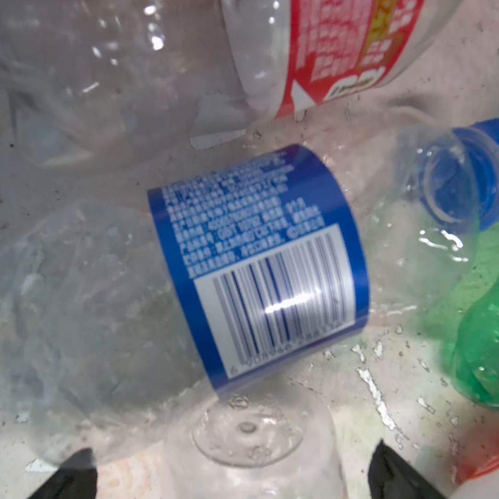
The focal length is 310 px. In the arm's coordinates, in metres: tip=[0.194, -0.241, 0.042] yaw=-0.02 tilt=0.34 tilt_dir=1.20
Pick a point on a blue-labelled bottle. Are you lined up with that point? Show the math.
Blue-labelled bottle: at (260, 267)
Spot straight below the gripper: (217, 398)
Error right in the image ≈ 0.004 m
Error up in the image ≈ 0.057 m
Image right, in the arm's axes = (cos(yaw), sin(yaw)) = (cos(-0.02), sin(-0.02)) = (1.000, -0.020)
Image up, in the arm's axes = (-sin(yaw), cos(yaw)) = (0.020, 1.000)
Move = error right × image right + error up × image up = 0.004 × (1.000, -0.020) + 0.057 × (0.020, 1.000) = (0.005, 0.057) m
New position = tip + move = (0.194, -0.241) + (0.005, 0.057) = (0.199, -0.184) m
Length of the move = √(0.005² + 0.057²) = 0.057 m
Lined up (within 0.02 m)? 0.057 ≥ 0.02, so no
